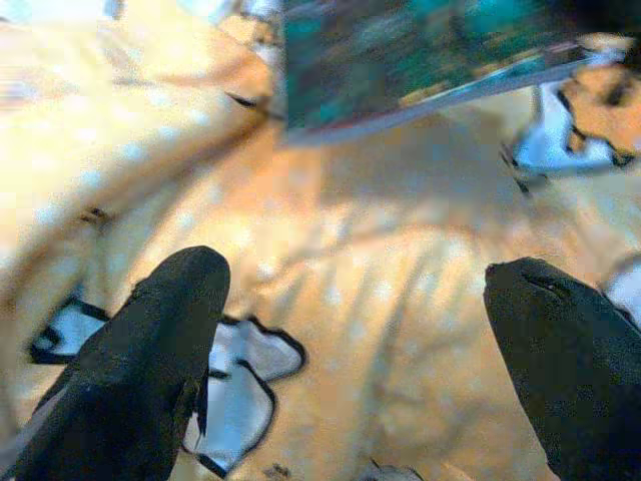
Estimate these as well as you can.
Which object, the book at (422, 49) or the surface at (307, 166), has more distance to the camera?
surface at (307, 166)
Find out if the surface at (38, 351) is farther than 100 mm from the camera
Yes.
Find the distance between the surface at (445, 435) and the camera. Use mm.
293
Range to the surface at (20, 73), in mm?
270
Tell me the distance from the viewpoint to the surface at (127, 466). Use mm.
61
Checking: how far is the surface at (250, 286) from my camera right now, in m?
0.235
